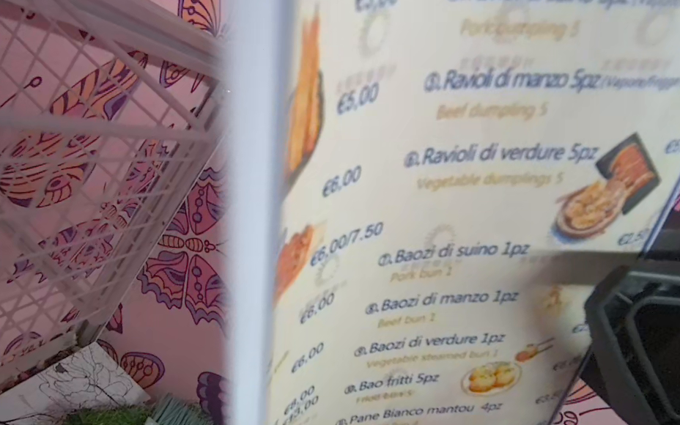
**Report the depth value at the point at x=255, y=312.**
~0.076 metres

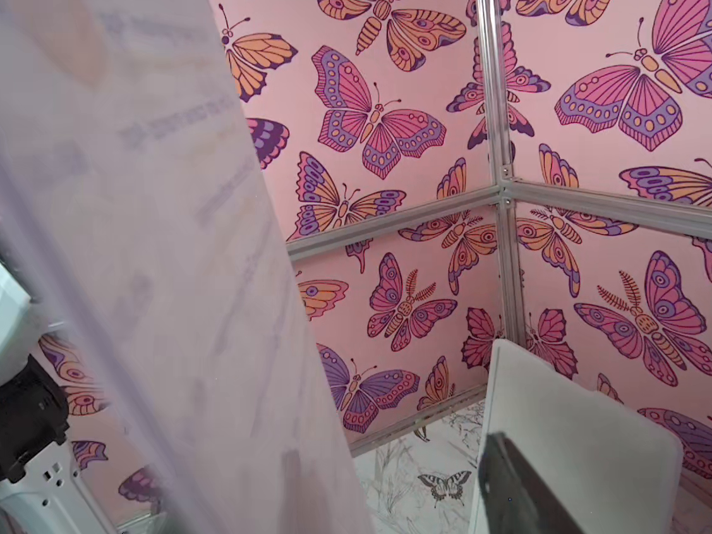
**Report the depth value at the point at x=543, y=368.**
~0.503 metres

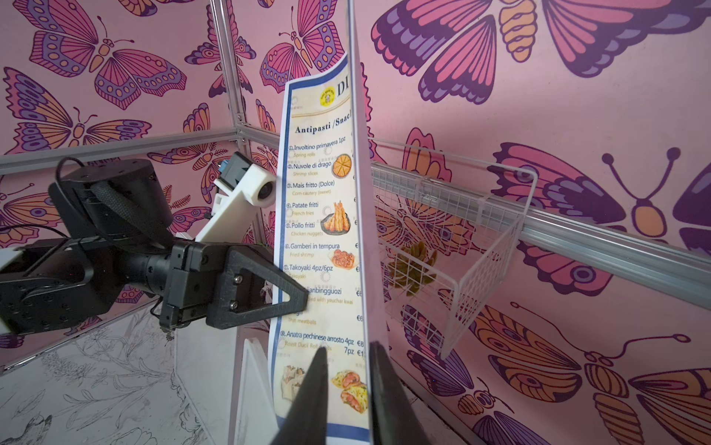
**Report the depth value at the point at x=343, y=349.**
~0.191 metres

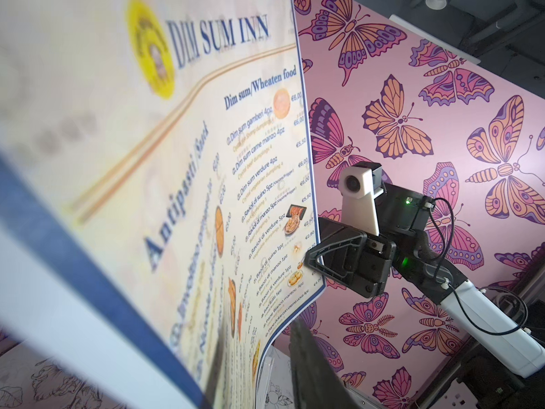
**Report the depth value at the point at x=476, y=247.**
~0.684 metres

